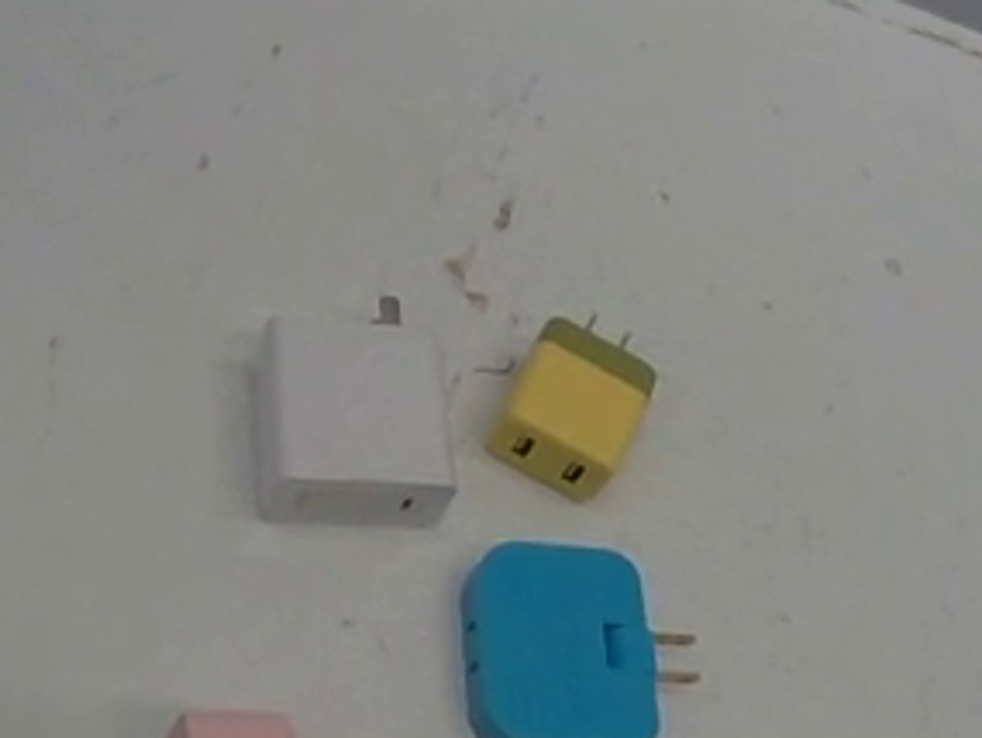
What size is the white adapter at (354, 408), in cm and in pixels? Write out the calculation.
Actual span ≈ 6.0 cm
Edge pixels: (354, 325), (354, 522)
Span in pixels = 522 - 325 = 197 px
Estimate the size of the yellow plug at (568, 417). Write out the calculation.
Actual span ≈ 4.9 cm
Edge pixels: (537, 476), (609, 342)
Span in pixels = √((609 - 537)² + (476 - 342)²) = 152 px
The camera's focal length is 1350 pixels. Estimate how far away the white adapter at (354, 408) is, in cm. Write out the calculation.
Distance = focal length · actual span / span in pixels = 1350 · 6.0 / 197 = 41.1 cm
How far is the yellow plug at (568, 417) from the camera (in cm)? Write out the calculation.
Distance = focal length · actual span / span in pixels = 1350 · 4.9 / 152 = 43.5 cm
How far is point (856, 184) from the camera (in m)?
0.541
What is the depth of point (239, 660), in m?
0.380
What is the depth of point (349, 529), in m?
0.407
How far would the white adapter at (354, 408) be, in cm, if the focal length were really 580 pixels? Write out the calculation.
Distance = focal length · actual span / span in pixels = 580 · 6.0 / 197 = 17.7 cm
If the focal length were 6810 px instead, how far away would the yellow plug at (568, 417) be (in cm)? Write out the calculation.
Distance = focal length · actual span / span in pixels = 6810 · 4.9 / 152 = 219.5 cm
